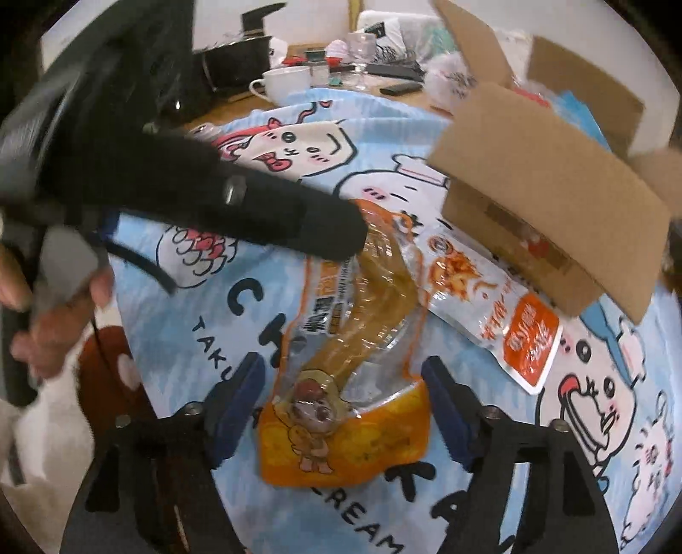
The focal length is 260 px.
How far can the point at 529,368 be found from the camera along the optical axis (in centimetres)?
12.2

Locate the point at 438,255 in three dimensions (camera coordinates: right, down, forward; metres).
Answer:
(0.065, -0.023, 0.164)

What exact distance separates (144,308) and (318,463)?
151 mm

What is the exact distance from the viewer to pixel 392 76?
40.84 inches

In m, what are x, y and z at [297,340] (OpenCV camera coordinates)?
(-0.022, 0.025, 0.131)

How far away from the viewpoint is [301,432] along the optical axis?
101 mm

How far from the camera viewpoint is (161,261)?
6.66 inches

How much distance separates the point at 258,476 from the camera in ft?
0.319

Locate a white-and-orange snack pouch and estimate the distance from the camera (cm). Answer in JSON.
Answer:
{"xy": [503, 307], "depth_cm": 13.8}

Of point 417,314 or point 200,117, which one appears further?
point 200,117

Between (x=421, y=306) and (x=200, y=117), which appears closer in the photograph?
(x=421, y=306)

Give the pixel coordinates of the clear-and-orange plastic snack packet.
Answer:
[341, 384]

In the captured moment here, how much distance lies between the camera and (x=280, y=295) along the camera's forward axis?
0.153 meters

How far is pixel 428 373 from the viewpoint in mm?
102

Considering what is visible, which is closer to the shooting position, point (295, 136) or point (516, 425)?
point (516, 425)

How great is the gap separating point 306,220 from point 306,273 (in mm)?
94

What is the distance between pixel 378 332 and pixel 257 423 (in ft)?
0.240

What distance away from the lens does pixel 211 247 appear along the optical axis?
175 millimetres

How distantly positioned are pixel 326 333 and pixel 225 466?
0.086 meters
